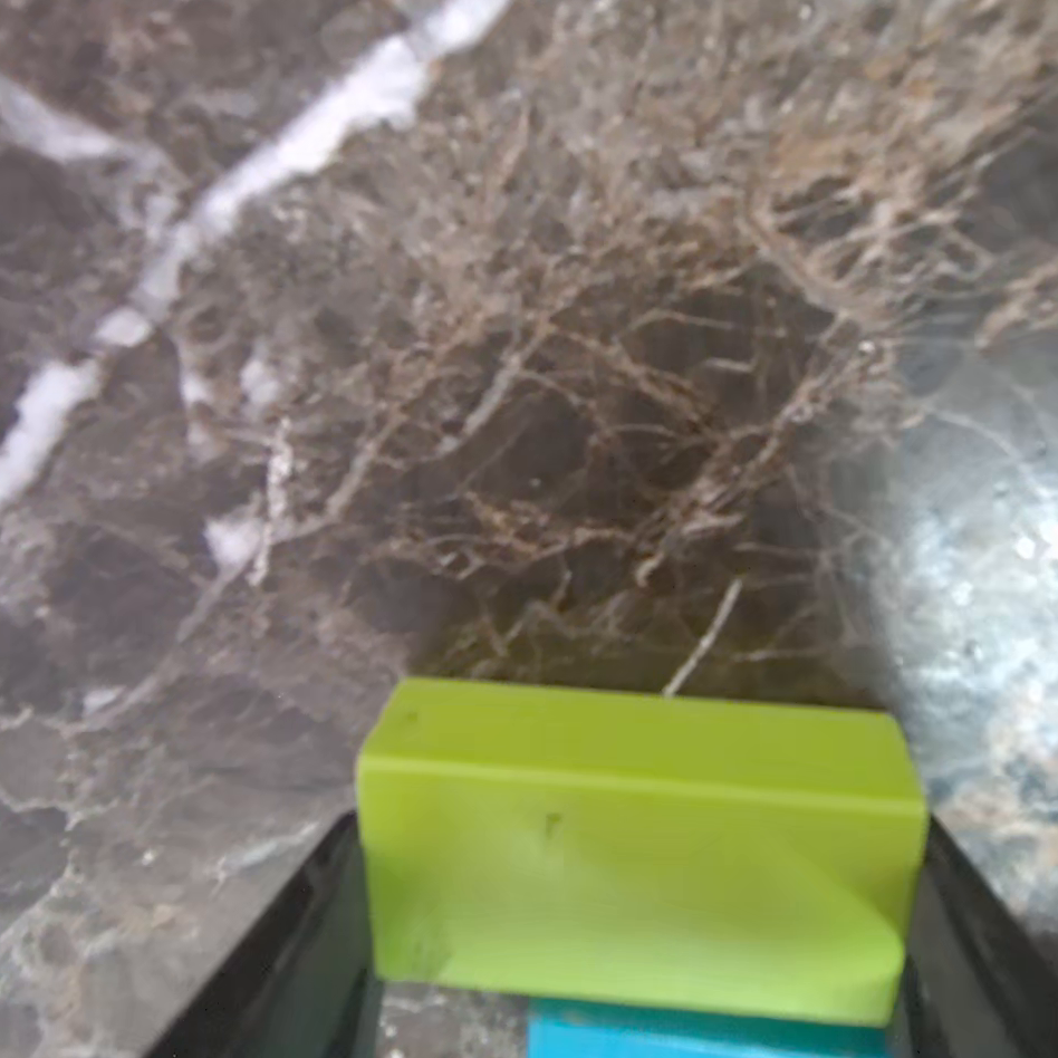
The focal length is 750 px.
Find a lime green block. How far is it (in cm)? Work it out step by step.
Pixel: (626, 849)
Opposite edges: (360, 823), (917, 874)
Span in the image = sqrt((917 - 360)^2 + (874 - 823)^2) = 559 px
Actual span: about 6.0 cm
Distance = focal length * actual span / span in the image = 750 * 6.0 / 559 = 8.1 cm
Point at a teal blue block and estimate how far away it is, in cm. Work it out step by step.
Pixel: (597, 1049)
Opposite edges: (528, 1049), (886, 1049)
Span in the image = 886 - 528 = 358 px
Actual span: about 4.2 cm
Distance = focal length * actual span / span in the image = 750 * 4.2 / 358 = 8.8 cm
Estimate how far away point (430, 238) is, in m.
0.08
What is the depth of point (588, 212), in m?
0.08
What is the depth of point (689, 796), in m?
0.08
